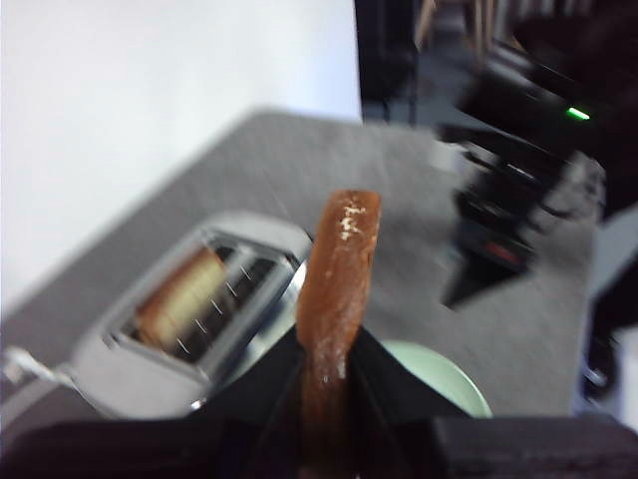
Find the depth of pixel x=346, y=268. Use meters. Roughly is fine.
Close to 0.11 meters.

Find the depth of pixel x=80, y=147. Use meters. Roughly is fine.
Close to 0.73 meters.

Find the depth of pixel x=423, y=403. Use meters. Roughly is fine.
Close to 0.08 meters.

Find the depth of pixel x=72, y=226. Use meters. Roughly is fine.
Close to 0.76 meters.

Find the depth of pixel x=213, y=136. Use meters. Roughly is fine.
Close to 1.02 meters.

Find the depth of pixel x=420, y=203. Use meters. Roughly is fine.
Close to 0.79 meters.

